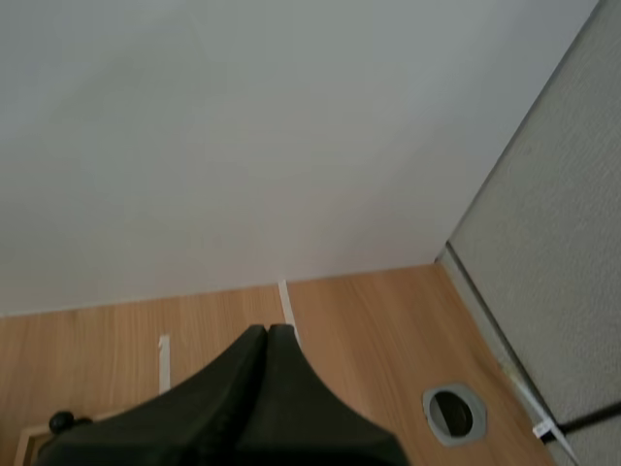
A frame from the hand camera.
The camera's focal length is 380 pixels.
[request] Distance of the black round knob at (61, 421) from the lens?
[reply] about 0.367m
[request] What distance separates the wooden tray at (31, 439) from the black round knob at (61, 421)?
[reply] about 0.039m
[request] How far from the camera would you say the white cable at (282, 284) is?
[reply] about 0.556m
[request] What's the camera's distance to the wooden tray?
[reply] about 0.372m
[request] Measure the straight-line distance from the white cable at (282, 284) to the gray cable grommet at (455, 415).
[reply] about 0.283m
